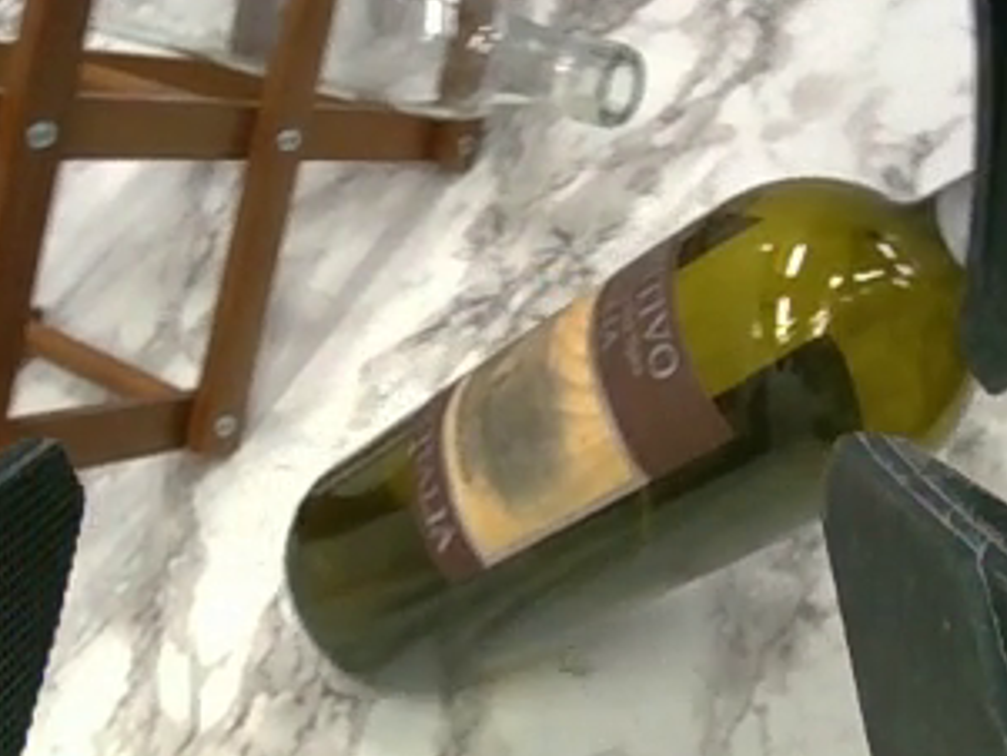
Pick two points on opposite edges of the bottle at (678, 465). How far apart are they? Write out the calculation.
Physical size ≈ 7.0 cm
Edge pixels: (572, 305), (738, 556)
Size in pixels = √((738 − 572)² + (556 − 305)²) = 301 px
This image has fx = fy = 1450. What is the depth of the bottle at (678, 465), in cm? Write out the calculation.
Distance from the camera = focal length × physical size / size in pixels = 1450 × 7.0 / 301 = 33.7 cm
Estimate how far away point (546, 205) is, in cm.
57.2
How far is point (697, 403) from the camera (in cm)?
31.3
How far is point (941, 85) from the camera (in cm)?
56.5
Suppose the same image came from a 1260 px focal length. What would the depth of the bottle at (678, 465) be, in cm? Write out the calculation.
Distance from the camera = focal length × physical size / size in pixels = 1260 × 7.0 / 301 = 29.3 cm
